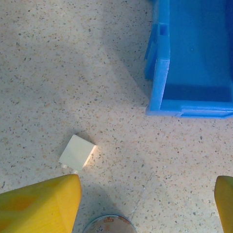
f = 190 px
> How far is the white brick near (x=77, y=153) displaced sideways from the gripper fingers?
3.5 inches to the left to line up with the white brick near (x=77, y=153).
> How far forward of the tool tip is the white brick near (x=77, y=153), along the tool axis?
Roughly 4.8 inches ahead of the tips.
